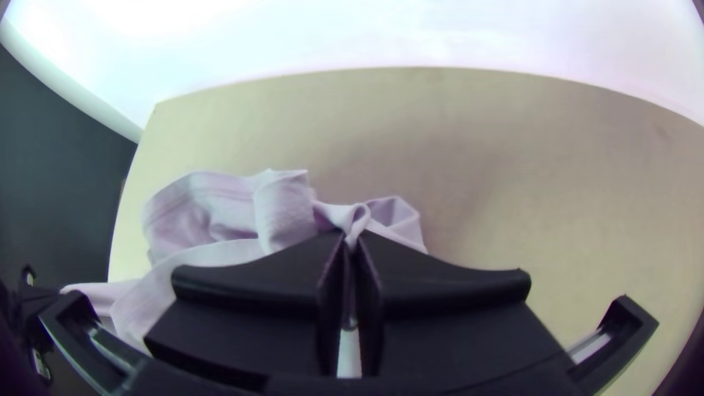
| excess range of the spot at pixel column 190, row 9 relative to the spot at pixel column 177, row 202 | 79 millimetres |
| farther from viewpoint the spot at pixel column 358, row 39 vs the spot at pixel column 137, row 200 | The spot at pixel column 137, row 200 |
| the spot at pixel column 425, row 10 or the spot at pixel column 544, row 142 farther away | The spot at pixel column 425, row 10 |
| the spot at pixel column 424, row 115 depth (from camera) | 216 millimetres |
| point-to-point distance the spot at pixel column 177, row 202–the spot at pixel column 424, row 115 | 210 millimetres |
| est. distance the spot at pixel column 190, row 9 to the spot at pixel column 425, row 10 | 276 millimetres |
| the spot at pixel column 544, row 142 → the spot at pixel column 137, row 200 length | 610 millimetres |
